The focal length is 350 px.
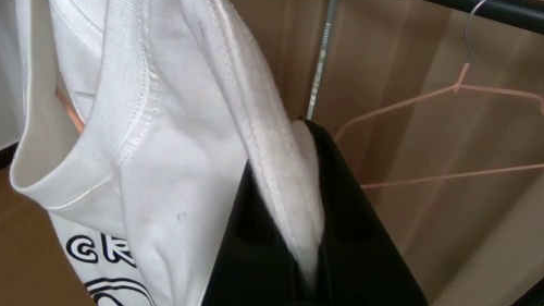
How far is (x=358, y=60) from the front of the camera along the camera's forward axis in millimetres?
597

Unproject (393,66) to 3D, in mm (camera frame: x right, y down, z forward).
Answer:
(196, -140, 569)

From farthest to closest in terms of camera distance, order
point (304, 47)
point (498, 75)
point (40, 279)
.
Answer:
point (40, 279), point (304, 47), point (498, 75)

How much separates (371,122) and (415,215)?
0.727 ft

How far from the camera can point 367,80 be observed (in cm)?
61.1

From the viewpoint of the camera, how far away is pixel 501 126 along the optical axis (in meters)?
0.523

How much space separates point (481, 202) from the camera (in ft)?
1.993

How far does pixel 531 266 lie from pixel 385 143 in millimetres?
313

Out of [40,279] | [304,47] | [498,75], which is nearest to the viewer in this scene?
[498,75]

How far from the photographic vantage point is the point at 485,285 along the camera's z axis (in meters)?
0.682

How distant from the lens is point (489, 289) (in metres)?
0.680

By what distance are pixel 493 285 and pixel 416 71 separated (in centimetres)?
44.1

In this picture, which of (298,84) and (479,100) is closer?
(479,100)

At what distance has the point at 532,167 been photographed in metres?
0.512

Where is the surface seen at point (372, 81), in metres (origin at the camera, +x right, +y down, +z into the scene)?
(0.173, -0.124, 0.606)

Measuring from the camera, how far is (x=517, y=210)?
22.39 inches

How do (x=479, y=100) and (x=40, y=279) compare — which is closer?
(x=479, y=100)

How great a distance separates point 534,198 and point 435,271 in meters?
0.289

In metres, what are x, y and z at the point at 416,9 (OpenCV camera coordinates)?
(0.205, -0.205, 0.498)

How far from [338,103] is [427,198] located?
0.819ft

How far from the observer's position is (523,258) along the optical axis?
598 mm

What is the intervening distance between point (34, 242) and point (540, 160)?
159.5cm
